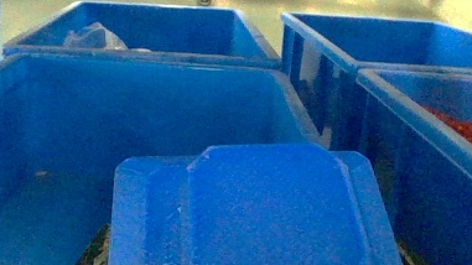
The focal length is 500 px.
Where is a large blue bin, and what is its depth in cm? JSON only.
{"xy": [179, 35], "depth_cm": 103.7}
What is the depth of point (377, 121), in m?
0.557
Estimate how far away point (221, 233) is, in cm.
6.6
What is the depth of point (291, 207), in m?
0.070
